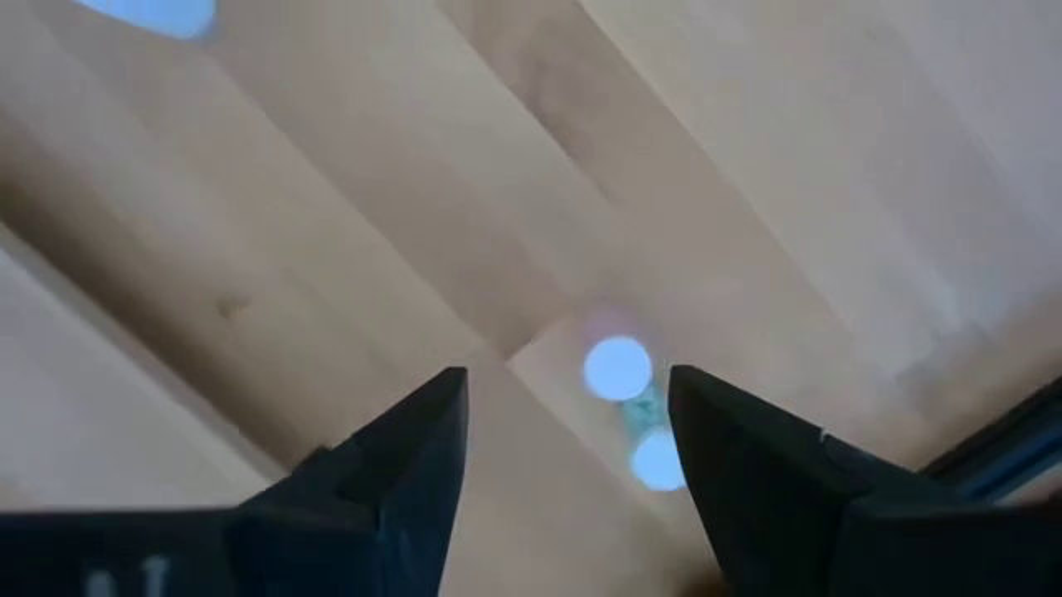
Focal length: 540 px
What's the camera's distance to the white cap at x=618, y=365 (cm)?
21 cm.
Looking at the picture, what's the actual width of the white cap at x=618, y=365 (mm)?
26 mm.
